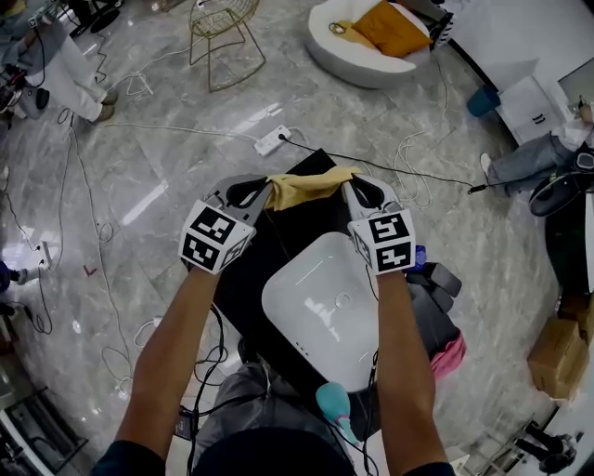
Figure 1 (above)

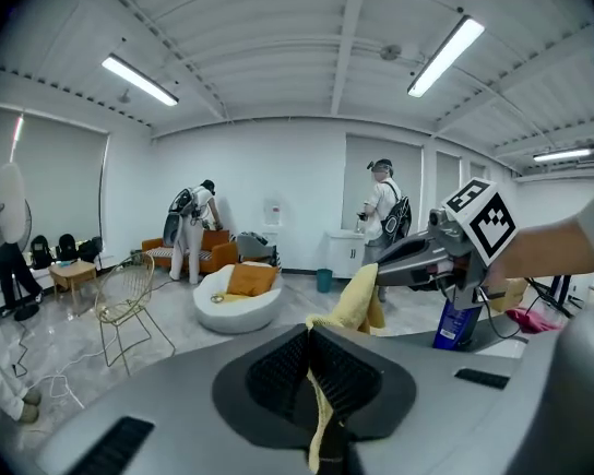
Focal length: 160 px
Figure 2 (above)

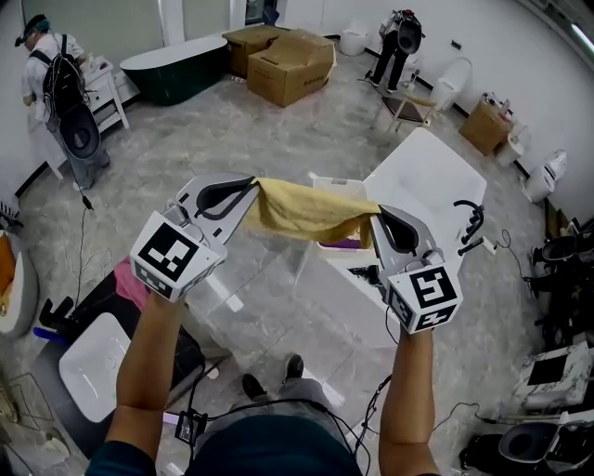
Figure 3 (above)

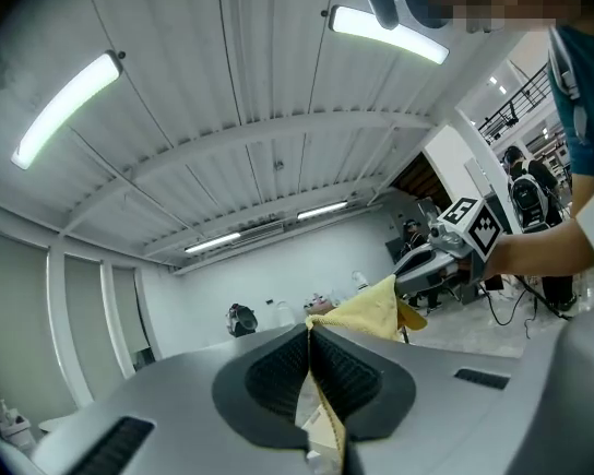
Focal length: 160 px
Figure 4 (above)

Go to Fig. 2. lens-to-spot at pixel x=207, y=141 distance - 289 cm.
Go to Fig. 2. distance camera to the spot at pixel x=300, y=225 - 293 cm.
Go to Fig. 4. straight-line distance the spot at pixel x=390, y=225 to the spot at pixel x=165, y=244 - 657 cm.
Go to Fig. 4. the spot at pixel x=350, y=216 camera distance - 504 cm.
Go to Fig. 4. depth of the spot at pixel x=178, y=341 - 313 cm.
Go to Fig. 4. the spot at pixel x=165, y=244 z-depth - 299 cm.
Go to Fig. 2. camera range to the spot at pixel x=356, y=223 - 292 cm.
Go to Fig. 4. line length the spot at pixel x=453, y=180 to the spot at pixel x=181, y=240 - 544 cm.
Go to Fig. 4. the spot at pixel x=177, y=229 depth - 298 cm.
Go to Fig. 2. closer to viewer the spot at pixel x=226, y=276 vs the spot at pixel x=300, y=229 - The spot at pixel x=226, y=276.
